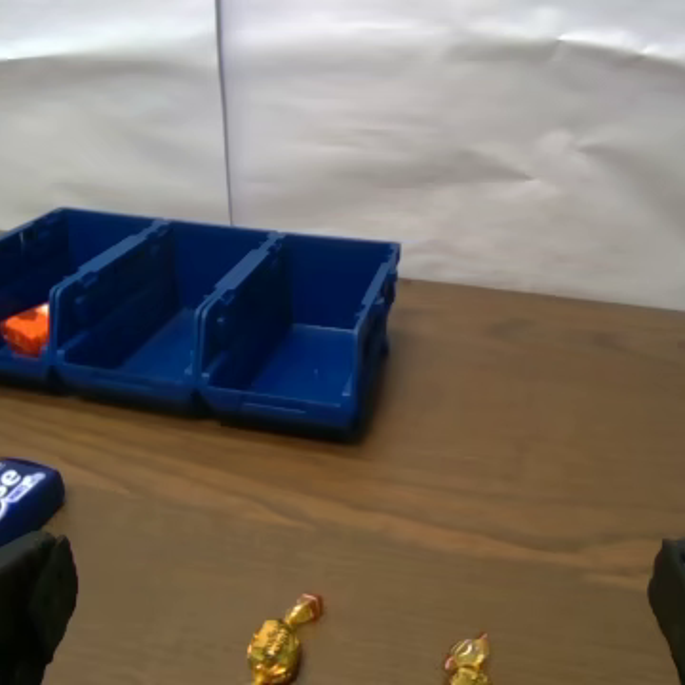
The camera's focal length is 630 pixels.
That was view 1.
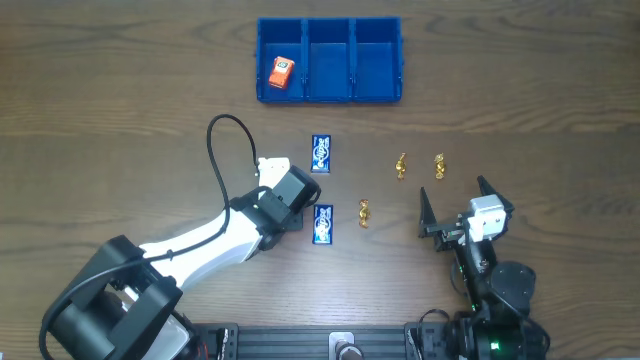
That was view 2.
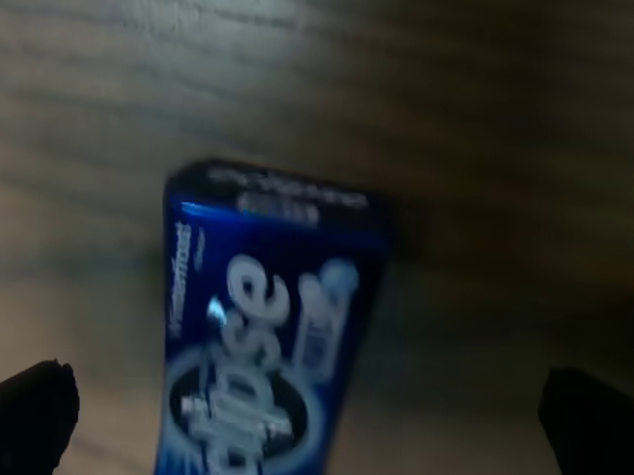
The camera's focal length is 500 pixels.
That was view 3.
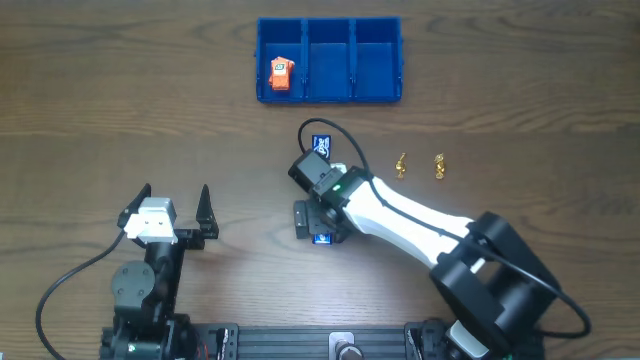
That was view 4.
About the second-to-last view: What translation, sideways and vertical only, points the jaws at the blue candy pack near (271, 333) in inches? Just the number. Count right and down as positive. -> [-0.3, -0.6]
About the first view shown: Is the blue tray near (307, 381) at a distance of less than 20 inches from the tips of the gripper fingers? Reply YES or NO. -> YES
